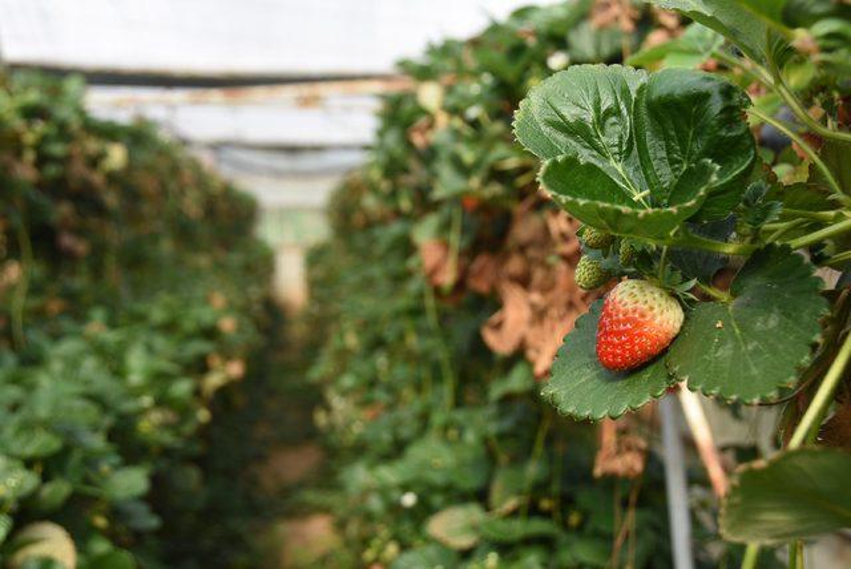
The breadth of the unripe green strawberry located at 636,325 is about 2.9cm.
The green strawberry leaf located at 637,145 lies at roughly 38.2cm from the camera.
The actual length of the green strawberry leaf located at 637,145 is close to 9.1cm.
Relative to the camera, the unripe green strawberry located at 636,325 sits at a depth of 37.2cm.
